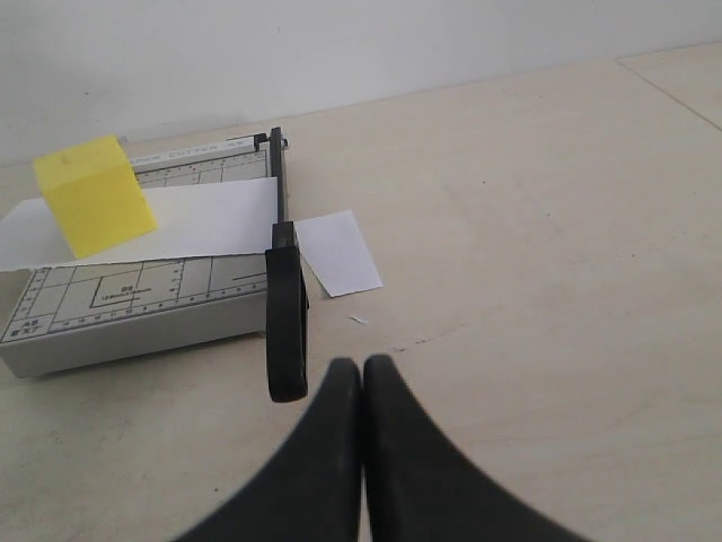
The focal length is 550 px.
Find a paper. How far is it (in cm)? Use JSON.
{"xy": [332, 245], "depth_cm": 44.3}
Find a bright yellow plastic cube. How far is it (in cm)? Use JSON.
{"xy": [88, 185], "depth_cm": 39.1}
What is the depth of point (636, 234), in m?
0.401
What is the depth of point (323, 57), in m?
0.623
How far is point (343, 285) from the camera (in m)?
0.402
